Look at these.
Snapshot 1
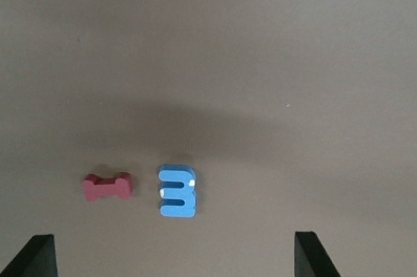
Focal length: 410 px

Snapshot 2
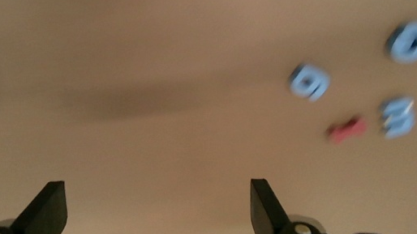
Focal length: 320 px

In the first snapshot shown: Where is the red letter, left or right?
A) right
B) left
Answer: B) left
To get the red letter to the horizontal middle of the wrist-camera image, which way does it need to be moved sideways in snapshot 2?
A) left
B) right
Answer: A) left
